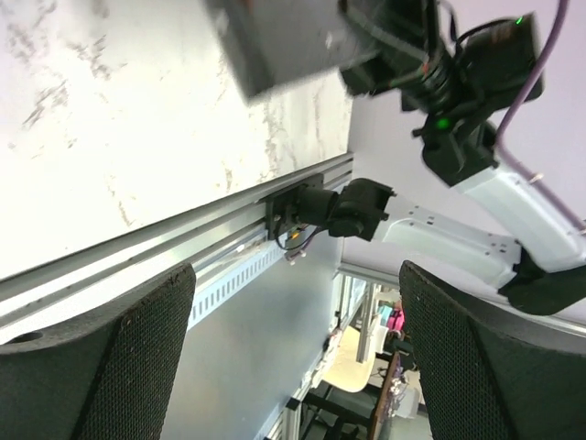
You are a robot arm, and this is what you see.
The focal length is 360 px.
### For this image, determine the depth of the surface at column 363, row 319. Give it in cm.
about 143.8 cm

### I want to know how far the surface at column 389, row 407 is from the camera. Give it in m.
about 3.383 m

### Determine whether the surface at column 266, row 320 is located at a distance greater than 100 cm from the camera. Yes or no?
no

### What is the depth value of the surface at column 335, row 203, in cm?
about 55.4 cm

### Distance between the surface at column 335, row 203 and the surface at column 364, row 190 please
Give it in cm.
about 4.9 cm

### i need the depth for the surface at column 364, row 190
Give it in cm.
about 54.1 cm

